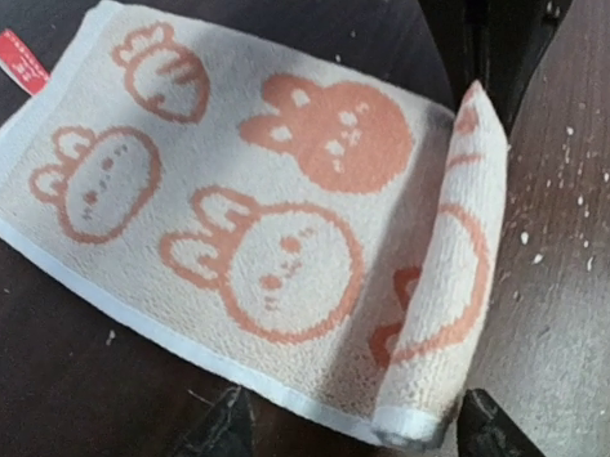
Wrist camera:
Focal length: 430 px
### With x growing to the right, is centre_x minus the red tag @ (27, 75)'s x less than zero? Answer in JSON.
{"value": "no"}

### Which way should the wrist camera pan, right or left, to bring the red tag @ (27, 75) to the middle of the image? Answer in JSON.
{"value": "left"}

